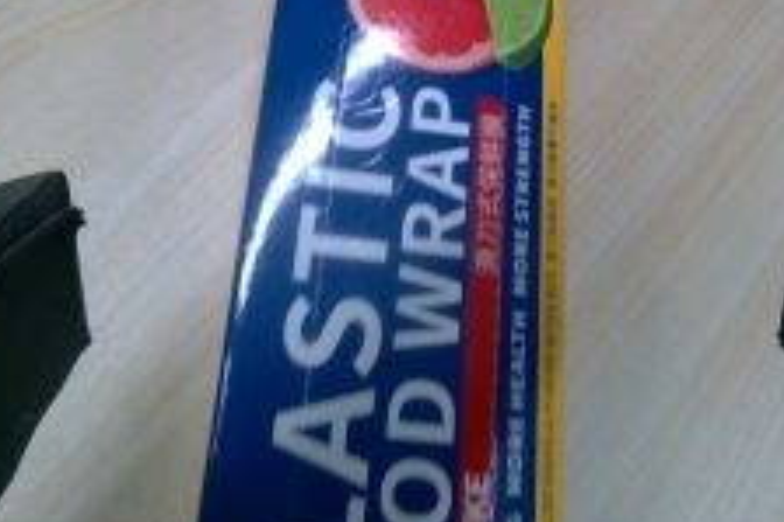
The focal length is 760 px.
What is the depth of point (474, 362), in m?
0.110
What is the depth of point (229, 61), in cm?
17.5
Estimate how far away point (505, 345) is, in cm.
11.1
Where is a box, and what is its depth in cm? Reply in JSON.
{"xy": [386, 453], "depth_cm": 10.4}
